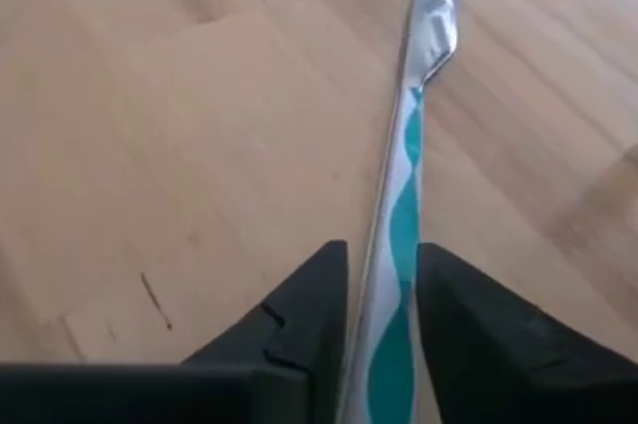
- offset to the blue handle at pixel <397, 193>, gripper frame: Right: 0 cm / up: 1 cm / forward: 2 cm.
